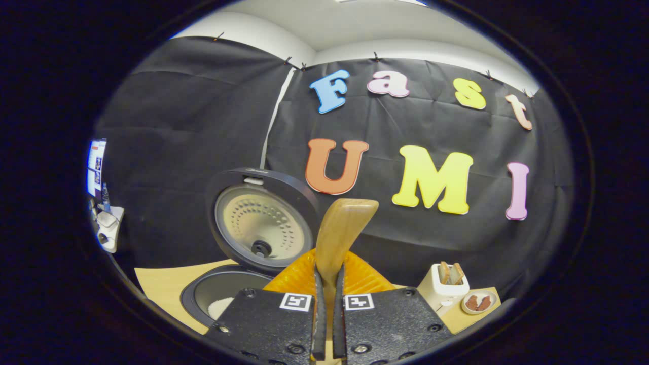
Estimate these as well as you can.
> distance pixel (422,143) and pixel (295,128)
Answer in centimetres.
Approx. 66.1 centimetres
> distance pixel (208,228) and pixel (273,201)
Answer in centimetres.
Approx. 78.9 centimetres
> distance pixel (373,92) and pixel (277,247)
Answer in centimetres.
Approx. 87.3 centimetres
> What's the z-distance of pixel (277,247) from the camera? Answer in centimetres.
Approx. 25.5 centimetres
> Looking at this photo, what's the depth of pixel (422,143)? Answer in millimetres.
Approx. 601 millimetres
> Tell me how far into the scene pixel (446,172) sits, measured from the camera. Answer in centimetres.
Approx. 54.2 centimetres
